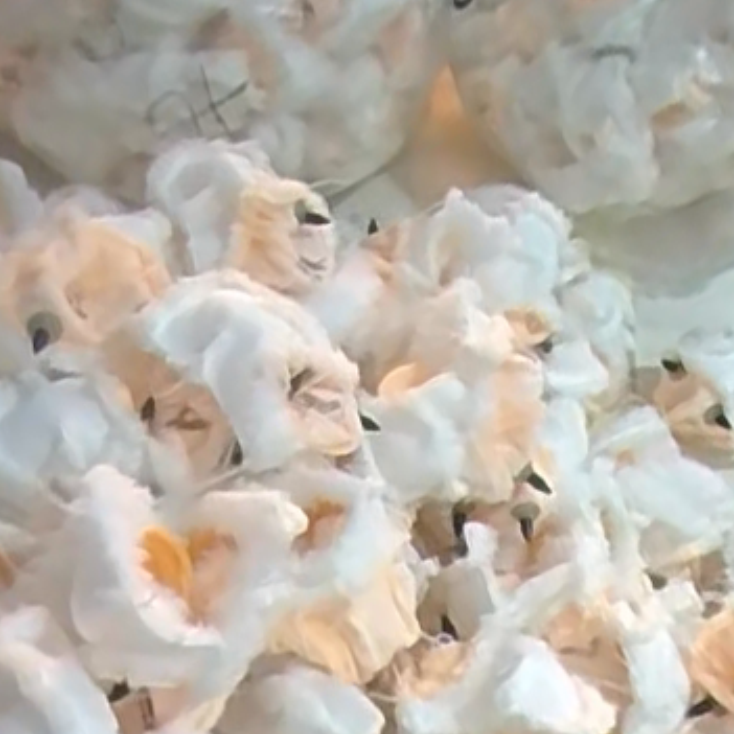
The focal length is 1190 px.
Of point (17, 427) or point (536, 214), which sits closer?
point (17, 427)

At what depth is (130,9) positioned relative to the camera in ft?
1.500

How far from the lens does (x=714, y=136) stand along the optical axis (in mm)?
493

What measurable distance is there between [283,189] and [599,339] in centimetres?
17.3

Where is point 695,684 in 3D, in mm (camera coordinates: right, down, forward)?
(93, 90, 337)

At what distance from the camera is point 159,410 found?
1.021 feet

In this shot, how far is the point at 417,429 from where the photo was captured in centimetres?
33.5

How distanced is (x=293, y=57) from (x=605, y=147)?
13.5 centimetres

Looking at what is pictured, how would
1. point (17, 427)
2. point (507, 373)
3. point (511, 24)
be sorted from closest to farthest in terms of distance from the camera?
point (17, 427)
point (507, 373)
point (511, 24)

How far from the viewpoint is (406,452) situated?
33.9cm

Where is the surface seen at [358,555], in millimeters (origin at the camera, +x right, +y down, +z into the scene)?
(-2, 48, 304)

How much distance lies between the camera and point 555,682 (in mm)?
304

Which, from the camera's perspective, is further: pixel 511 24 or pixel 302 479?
pixel 511 24

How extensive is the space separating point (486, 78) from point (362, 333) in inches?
8.47

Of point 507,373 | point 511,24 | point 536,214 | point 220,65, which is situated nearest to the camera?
point 507,373

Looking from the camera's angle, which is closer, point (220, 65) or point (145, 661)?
point (145, 661)

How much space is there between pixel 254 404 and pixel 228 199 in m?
0.083

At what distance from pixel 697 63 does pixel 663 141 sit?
33 millimetres

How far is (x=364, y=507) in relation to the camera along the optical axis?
0.309 metres

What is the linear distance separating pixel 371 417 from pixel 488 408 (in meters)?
0.033

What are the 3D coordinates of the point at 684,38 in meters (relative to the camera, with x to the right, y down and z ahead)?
(0.130, -0.134, 0.486)

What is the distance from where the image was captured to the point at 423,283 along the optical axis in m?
0.385

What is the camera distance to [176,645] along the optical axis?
253 mm
